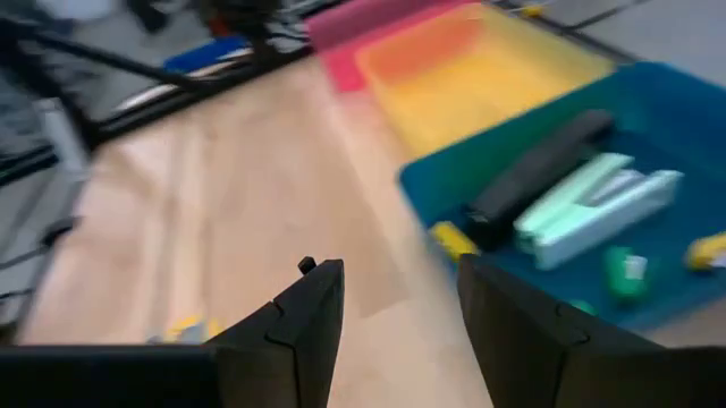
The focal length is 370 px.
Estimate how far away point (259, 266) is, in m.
0.378
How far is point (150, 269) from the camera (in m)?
0.422
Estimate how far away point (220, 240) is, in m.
0.422
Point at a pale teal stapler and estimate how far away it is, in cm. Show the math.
Position in the image: (606, 196)
Edges: (578, 169), (614, 233)
Apparent size = sqrt((614 - 578)**2 + (233 - 169)**2) = 73 px
True size ~ 5.9 cm
Depth = focal length * true size / apparent size = 370 * 5.9 / 73 = 29.9 cm
